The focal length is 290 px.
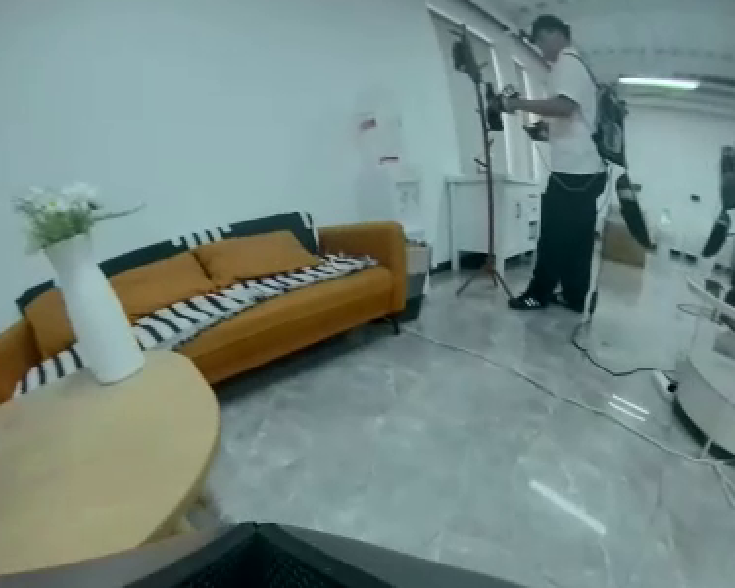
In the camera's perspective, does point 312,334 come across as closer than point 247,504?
No

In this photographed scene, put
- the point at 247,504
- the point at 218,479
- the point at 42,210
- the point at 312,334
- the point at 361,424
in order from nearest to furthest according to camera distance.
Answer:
the point at 42,210 → the point at 247,504 → the point at 218,479 → the point at 361,424 → the point at 312,334

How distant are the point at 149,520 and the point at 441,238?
8.957ft

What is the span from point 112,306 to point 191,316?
55.2 cm

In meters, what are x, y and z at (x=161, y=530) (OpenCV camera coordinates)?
(-0.143, 0.172, 0.134)

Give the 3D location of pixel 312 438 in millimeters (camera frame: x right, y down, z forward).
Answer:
(-149, 433, 818)

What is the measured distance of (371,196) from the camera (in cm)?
193.1

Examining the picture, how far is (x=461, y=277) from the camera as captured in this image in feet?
8.39

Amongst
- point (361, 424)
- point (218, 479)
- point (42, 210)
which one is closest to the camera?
point (42, 210)

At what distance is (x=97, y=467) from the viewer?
0.565 ft

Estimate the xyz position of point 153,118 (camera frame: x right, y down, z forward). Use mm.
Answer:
(-900, -906, 1129)

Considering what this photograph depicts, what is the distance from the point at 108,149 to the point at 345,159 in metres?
1.32

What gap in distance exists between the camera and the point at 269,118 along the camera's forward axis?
1.53 meters

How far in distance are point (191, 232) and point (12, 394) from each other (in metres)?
1.08

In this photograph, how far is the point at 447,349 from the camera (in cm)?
136.7

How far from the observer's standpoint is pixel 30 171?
75.5cm

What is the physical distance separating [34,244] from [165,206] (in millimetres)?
1135

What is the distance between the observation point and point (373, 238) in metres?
1.40

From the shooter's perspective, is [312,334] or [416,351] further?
[416,351]

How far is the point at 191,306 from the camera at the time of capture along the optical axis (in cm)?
92.3

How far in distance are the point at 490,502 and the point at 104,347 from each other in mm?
873

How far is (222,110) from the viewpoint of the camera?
1.35 m

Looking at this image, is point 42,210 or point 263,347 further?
point 263,347
